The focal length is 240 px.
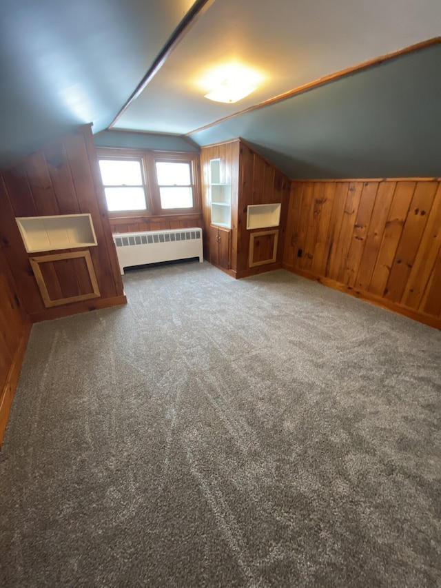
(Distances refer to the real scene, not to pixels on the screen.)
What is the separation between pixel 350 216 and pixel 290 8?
244cm

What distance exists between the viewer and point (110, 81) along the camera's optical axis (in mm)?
1444

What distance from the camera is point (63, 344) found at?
2.21m

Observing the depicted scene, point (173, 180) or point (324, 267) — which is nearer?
point (324, 267)

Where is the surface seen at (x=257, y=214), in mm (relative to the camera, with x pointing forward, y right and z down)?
(3807, 596, -1293)

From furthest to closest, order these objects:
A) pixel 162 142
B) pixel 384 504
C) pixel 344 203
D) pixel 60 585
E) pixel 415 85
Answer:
1. pixel 162 142
2. pixel 344 203
3. pixel 415 85
4. pixel 384 504
5. pixel 60 585

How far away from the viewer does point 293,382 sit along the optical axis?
177 cm

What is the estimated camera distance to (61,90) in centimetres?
127

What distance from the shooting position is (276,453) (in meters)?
1.31

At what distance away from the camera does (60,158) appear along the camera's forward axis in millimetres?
2242

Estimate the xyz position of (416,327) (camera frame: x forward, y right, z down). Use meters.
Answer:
(2.45, 2.04, 0.34)

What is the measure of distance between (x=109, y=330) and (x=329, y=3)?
266 cm

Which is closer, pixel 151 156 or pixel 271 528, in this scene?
pixel 271 528

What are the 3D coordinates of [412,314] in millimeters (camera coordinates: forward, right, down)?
(2584, 2108, 227)

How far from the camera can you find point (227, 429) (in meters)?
1.44

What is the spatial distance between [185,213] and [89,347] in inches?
116

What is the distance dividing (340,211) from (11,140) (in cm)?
336

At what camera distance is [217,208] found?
4.12m

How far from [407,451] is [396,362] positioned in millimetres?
841

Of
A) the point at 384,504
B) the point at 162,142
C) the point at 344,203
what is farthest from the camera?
the point at 162,142

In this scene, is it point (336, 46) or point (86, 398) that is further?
point (86, 398)

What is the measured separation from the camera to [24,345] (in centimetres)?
215

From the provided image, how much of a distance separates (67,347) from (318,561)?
2.26 m
